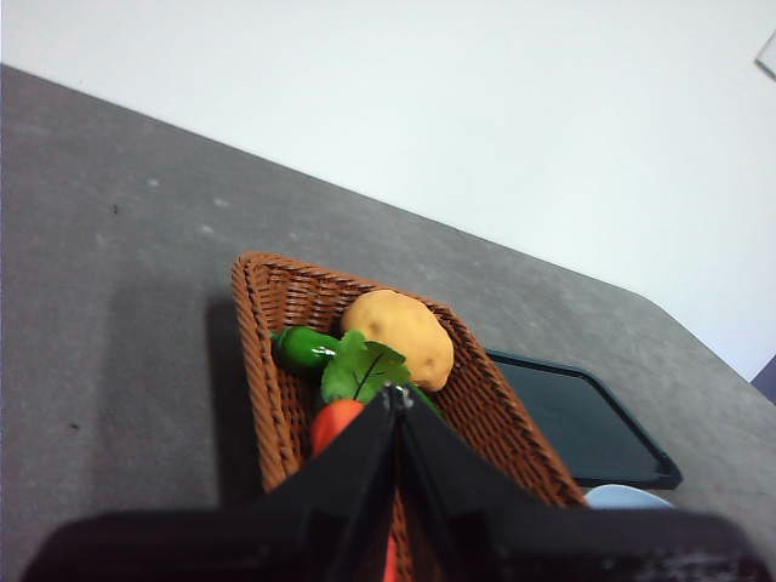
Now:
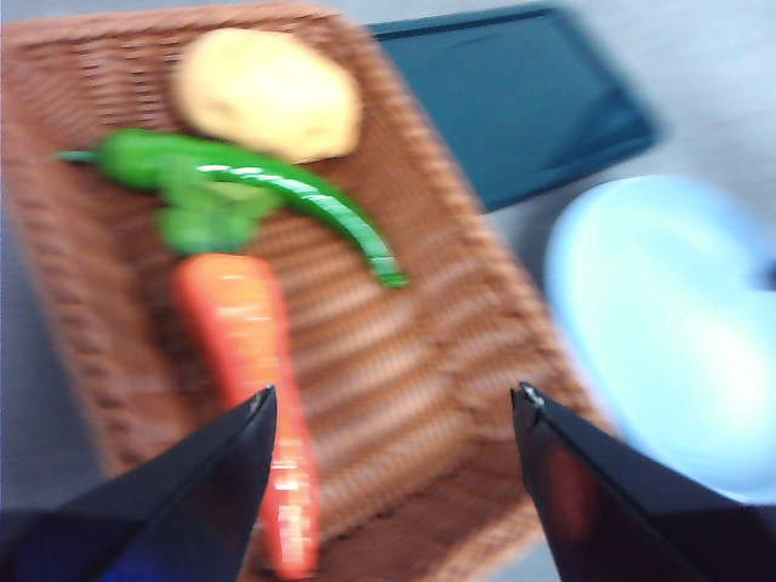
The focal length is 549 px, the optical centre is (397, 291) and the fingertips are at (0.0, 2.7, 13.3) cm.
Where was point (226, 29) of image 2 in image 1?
[385, 290]
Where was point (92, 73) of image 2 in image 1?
[294, 295]
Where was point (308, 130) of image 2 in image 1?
[425, 359]
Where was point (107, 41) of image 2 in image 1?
[312, 279]
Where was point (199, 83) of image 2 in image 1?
[362, 309]
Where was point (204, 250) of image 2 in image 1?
[342, 399]
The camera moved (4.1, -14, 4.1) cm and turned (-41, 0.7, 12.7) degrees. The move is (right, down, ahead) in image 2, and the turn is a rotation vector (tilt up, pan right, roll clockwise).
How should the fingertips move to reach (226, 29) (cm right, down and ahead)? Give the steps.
In image 1: (385, 290)
Lens distortion: small
With the camera's turn undone = (385, 290) rotated by (41, -0.7, -12.7) degrees = (318, -178)
Disparity in y = -178 - 29 = -207 px
Pixels from centre = -178 - 291 = -469 px
Depth = (focal length * move down - pixels from centre * move ahead) / disparity = (549 * (-14) - (-469) * 4.1) / (-207) = (-7686 - (-1922.9)) / (-207) = -5763.1 / (-207) = 27.8 cm
Right of the camera = (x - centre x) * depth / focal length = (226 - 397) * 27.8 / 549 = -8.7 cm
Down from the camera = (y - centre y) * depth / focal length = (29 - 291) * 27.8 / 549 = -13.3 cm
Offset = (right, down, depth) - fingertips = (-8.7, -13.3, 27.8) - (0.0, 2.7, 13.3) = (-8.7, -16.0, 14.5) cm
Is that point where the fingertips would close? no
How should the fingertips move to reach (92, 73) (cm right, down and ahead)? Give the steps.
In image 1: (294, 295)
Lens distortion: small
With the camera's turn undone = (294, 295) rotated by (41, -0.7, -12.7) degrees = (206, -139)
Disparity in y = -139 - 73 = -212 px
Pixels from centre = -139 - 291 = -430 px
Depth = (focal length * move down - pixels from centre * move ahead) / disparity = (549 * (-14) - (-430) * 4.1) / (-212) = (-7686 - (-1763)) / (-212) = -5923 / (-212) = 27.9 cm
Right of the camera: about -15.3 cm
Down from the camera: about -11.1 cm
Offset = (right, down, depth) - fingertips = (-15.3, -11.1, 27.9) - (0.0, 2.7, 13.3) = (-15.3, -13.8, 14.6) cm
Is that point where the fingertips would close? no
